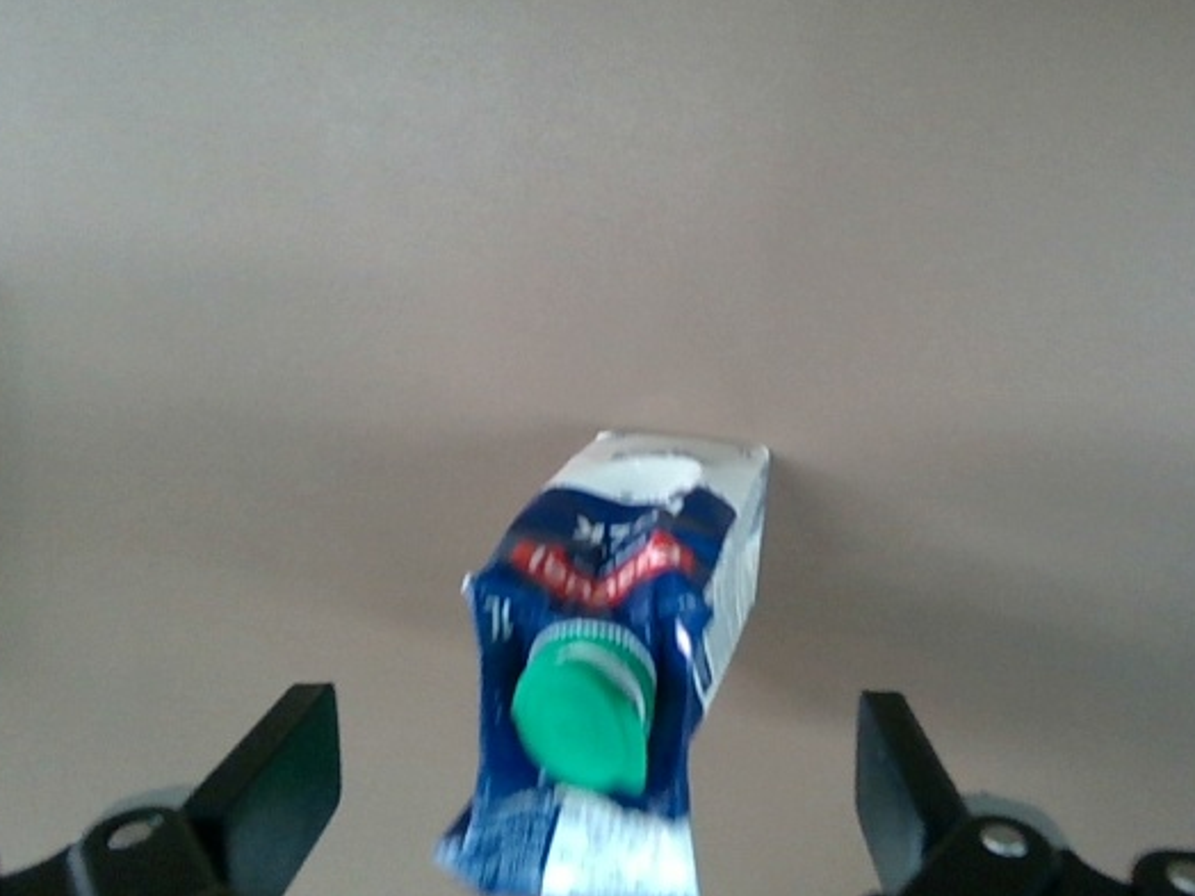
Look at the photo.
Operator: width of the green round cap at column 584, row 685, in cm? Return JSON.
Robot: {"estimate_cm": 3.0}
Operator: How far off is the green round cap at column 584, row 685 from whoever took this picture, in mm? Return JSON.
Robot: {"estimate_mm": 188}
